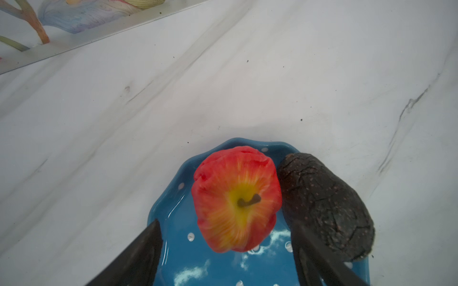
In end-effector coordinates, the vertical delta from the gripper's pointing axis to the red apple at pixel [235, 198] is 0.6 inches up.
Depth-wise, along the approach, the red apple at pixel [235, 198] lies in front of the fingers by 0.3 inches.
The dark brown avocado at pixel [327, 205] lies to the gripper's right.
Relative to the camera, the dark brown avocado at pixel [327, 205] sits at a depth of 4.2 inches.
